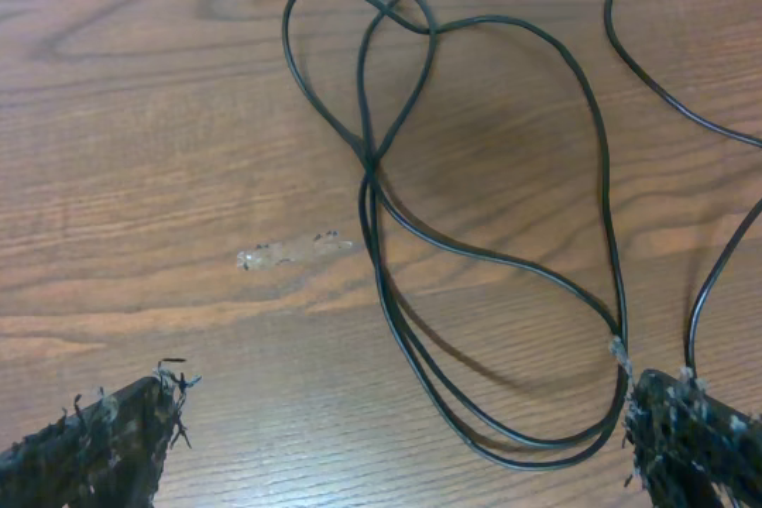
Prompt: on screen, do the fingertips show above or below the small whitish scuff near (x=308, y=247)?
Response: below

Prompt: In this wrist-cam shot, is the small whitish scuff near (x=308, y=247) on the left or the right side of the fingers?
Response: left

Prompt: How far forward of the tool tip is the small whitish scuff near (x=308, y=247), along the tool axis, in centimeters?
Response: 22.3

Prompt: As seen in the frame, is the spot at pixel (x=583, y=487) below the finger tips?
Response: yes

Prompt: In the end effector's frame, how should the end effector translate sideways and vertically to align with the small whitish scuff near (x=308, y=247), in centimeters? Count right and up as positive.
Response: (-5.9, -6.0)

